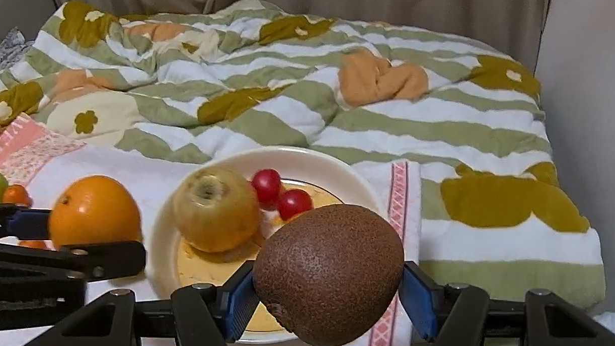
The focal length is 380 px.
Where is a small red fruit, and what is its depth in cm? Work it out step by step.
Pixel: (292, 202)
Endpoints: (278, 209), (309, 195)
Apparent size = √((309 - 278)² + (209 - 195)²) = 34 px
Physical size ≈ 3.0 cm
Distance = focal length × physical size / apparent size = 380 × 3.0 / 34 = 33.5 cm
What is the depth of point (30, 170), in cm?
39.9
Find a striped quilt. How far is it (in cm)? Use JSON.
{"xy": [180, 88], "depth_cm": 86.6}
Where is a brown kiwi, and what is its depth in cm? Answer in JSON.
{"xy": [328, 272], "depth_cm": 11.6}
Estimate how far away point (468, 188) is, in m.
0.520
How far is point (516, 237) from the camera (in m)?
0.430
